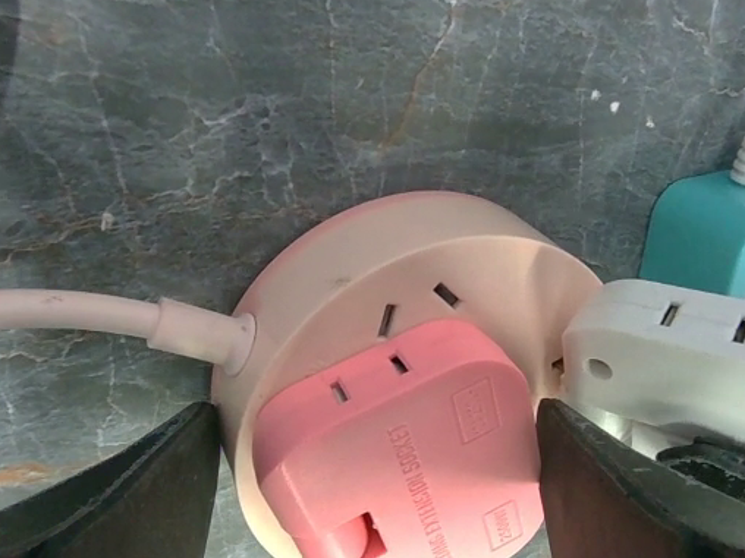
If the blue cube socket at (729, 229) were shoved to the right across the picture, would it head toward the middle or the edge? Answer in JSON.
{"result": "the edge"}
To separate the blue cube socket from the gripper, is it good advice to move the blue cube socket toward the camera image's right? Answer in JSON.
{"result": "yes"}
